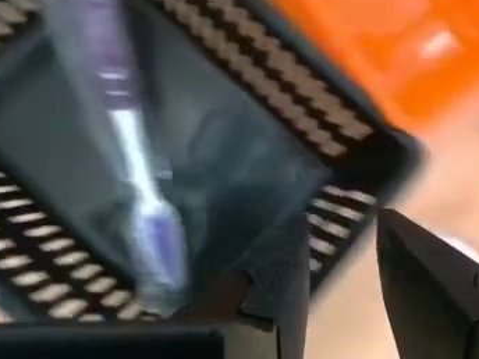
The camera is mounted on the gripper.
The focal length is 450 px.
How much distance separates the camera from the black bin seen at column 215, row 121 in m? -> 0.180 m.
Relative to the gripper's current aim, how far over and up or down is the black bin seen at column 215, row 121 in m? -> 0.044 m to the left; 0.003 m up.
